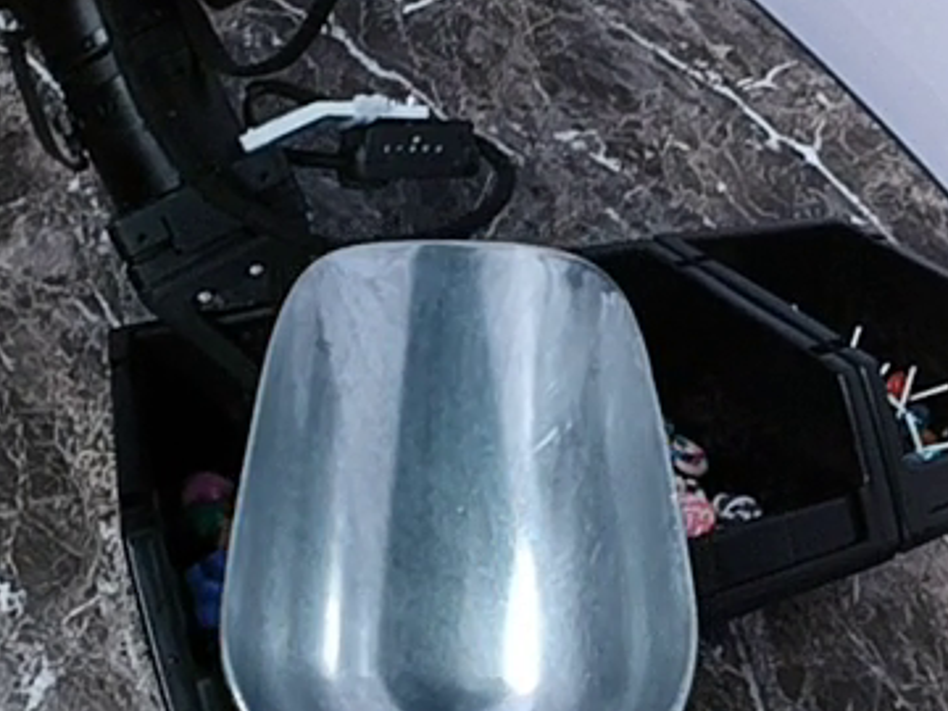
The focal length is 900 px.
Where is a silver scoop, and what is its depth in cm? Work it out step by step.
Position in the image: (462, 635)
Endpoints: (225, 649), (693, 649)
Size in the image = 693 - 225 = 468 px
Physical size: about 5.9 cm
Depth = focal length * physical size / size in the image = 900 * 5.9 / 468 = 11.3 cm
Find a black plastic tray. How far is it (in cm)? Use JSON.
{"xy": [825, 277], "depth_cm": 42.2}
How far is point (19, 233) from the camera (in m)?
0.44
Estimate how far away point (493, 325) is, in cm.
14.1
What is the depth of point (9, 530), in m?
0.36
